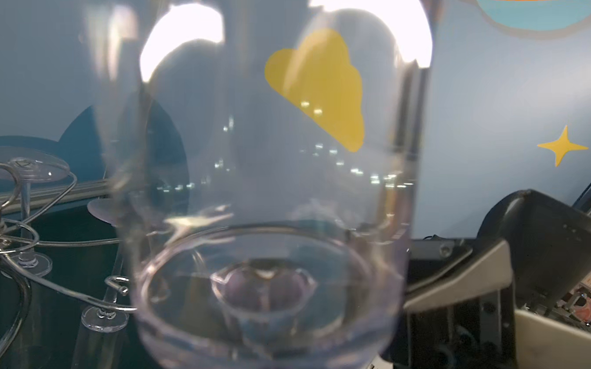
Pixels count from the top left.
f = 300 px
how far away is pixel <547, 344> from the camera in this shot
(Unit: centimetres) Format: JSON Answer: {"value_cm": 15.4}
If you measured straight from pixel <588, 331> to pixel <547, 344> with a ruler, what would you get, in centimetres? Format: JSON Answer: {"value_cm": 1.8}
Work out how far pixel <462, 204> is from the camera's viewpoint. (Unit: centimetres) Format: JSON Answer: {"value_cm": 69.8}
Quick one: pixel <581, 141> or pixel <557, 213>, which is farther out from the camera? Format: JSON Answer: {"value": "pixel <581, 141>"}
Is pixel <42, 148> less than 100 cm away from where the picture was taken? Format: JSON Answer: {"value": true}
